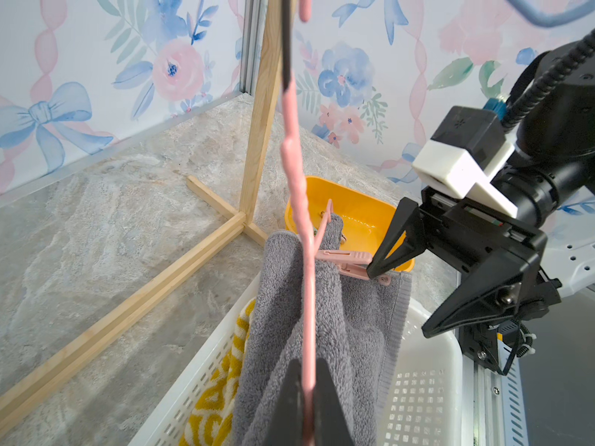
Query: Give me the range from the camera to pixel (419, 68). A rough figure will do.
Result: 57 centimeters
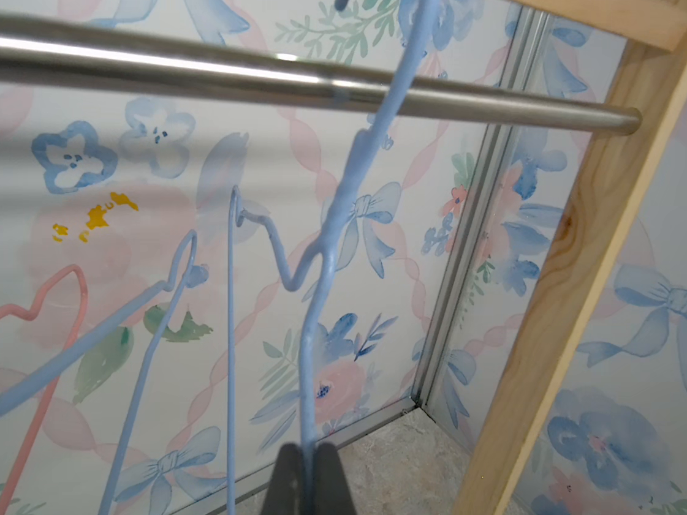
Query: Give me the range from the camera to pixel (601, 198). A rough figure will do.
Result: 19 centimeters
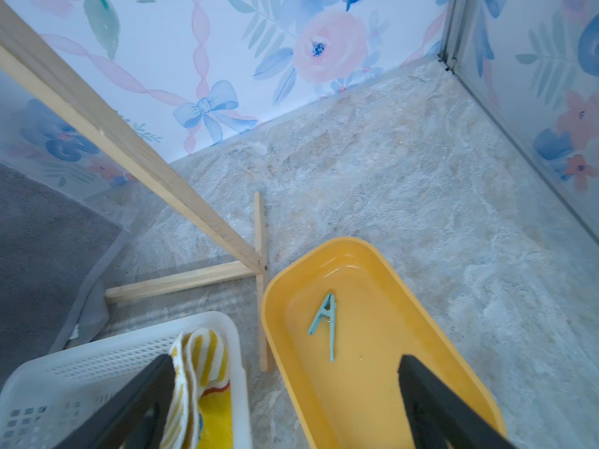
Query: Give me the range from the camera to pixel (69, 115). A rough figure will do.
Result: 13 centimeters
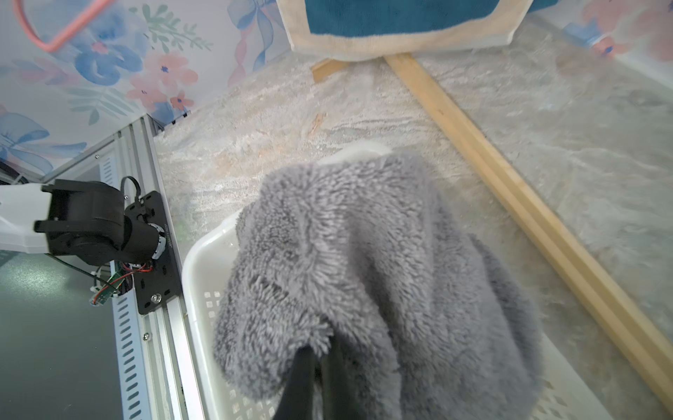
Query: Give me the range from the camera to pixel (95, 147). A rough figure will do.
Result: 53 centimeters
